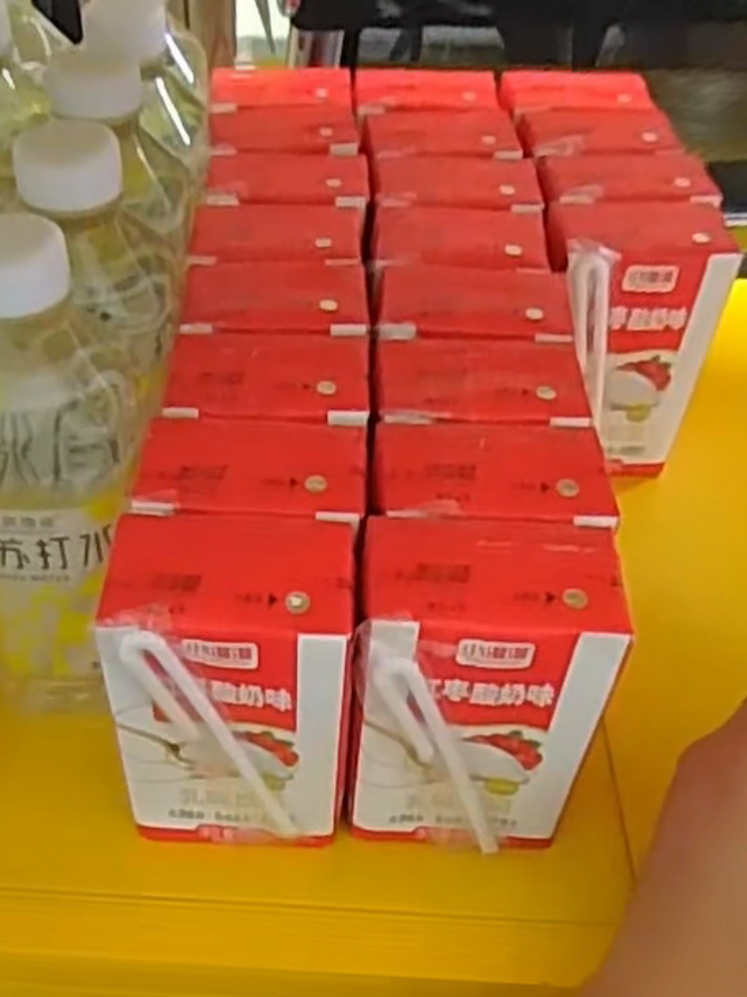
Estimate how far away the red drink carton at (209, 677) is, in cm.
29.7
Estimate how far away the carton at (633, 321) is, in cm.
41.2
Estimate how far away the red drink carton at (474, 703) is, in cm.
29.4
